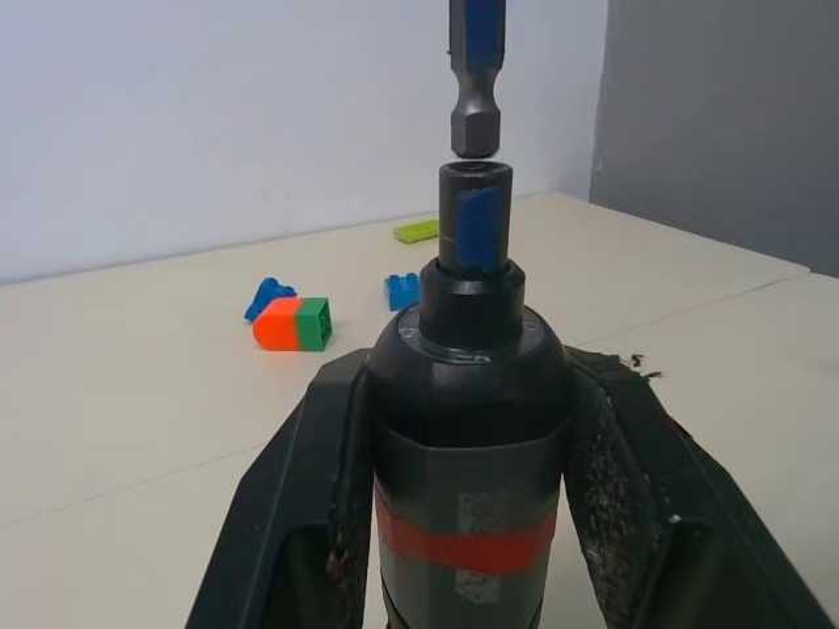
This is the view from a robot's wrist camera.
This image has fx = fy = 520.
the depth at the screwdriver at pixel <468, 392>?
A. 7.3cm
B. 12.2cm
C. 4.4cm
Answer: A.
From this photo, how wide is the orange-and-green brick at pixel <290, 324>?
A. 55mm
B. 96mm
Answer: A.
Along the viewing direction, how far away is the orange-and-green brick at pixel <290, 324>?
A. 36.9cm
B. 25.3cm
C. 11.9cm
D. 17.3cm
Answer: A.
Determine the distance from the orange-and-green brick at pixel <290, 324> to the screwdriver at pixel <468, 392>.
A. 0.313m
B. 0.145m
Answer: A.
